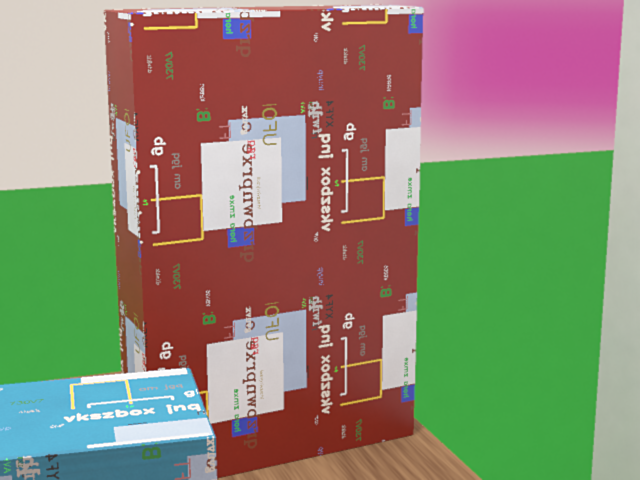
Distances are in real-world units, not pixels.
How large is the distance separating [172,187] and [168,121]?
37 mm

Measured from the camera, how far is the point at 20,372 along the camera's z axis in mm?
2657

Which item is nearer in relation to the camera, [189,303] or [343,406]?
[189,303]

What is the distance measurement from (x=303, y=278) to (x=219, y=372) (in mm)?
76

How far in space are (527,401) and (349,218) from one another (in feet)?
6.297

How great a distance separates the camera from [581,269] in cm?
356.2

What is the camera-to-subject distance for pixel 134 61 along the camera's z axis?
1.886ft

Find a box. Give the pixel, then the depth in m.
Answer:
(271, 217), 0.632 m

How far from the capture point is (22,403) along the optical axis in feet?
1.239

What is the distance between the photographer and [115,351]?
280.3 cm

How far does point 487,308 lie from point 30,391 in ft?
9.302

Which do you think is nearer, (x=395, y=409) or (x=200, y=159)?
(x=200, y=159)

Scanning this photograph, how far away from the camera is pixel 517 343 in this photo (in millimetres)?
2861

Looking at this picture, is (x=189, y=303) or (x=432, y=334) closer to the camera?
(x=189, y=303)

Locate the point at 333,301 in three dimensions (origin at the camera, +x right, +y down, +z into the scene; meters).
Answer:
(0.008, 0.038, 0.665)

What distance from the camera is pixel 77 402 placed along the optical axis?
14.90 inches

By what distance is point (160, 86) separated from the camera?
0.584 metres

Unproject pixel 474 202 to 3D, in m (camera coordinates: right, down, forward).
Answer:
(0.665, -0.161, 4.582)
